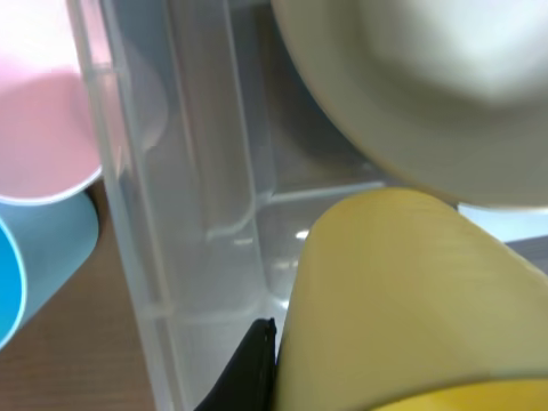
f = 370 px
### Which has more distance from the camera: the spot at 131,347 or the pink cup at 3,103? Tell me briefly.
That would be the spot at 131,347.

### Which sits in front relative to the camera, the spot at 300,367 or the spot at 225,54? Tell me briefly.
The spot at 300,367 is nearer.

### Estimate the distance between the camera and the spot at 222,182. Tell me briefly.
About 20.9 centimeters.

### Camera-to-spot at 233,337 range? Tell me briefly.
Depth: 22.6 centimeters.

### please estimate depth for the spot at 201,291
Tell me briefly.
That's 21.7 centimeters.

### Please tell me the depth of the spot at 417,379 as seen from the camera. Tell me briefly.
Looks like 5.4 centimeters.

